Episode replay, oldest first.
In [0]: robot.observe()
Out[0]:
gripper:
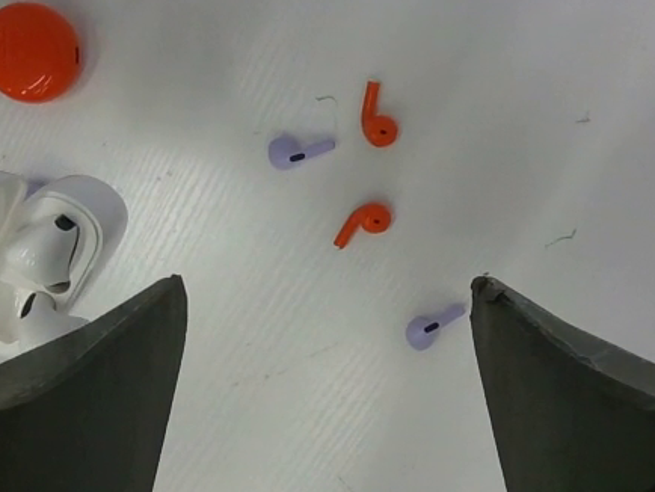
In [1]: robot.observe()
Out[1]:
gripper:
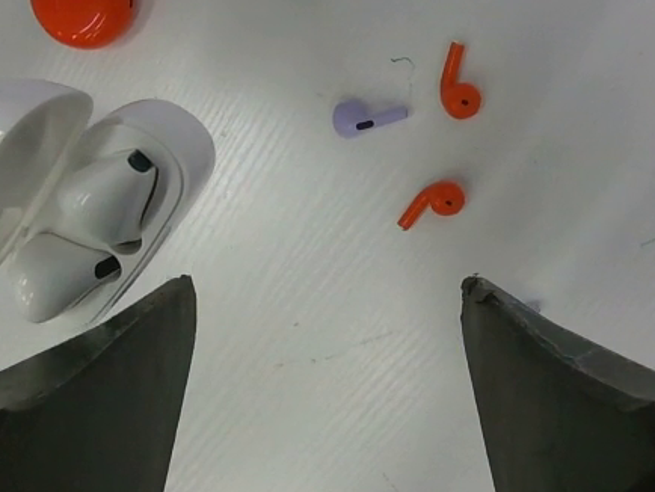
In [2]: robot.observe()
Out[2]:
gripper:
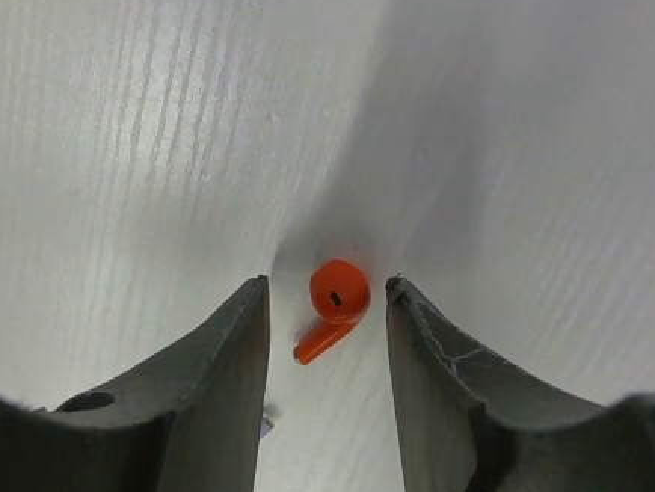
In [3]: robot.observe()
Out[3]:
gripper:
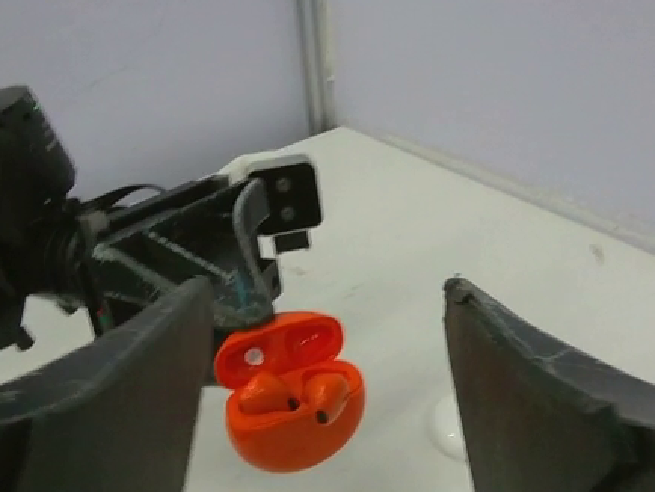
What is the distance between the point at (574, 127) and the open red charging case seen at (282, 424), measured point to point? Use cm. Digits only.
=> 50.4
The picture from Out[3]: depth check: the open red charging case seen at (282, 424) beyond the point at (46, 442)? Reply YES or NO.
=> YES.
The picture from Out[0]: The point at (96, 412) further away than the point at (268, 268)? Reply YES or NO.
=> NO.
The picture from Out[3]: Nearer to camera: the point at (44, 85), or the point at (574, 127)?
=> point at (574, 127)
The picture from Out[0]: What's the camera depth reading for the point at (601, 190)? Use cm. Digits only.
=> 28.3
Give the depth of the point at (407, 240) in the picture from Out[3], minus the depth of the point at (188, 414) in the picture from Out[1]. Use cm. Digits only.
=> 29.2
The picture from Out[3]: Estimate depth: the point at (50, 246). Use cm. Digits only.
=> 30.0
